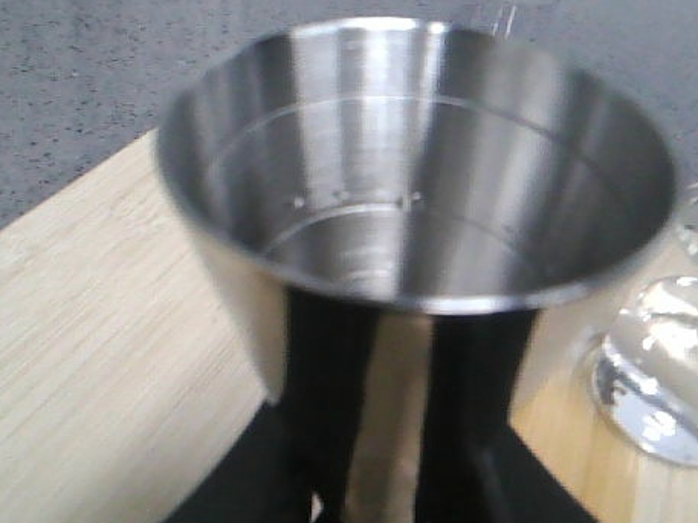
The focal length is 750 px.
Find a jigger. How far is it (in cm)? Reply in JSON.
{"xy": [397, 187], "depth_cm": 10.7}
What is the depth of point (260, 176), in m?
0.09
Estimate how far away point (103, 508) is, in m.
0.16
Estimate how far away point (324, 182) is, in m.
0.10
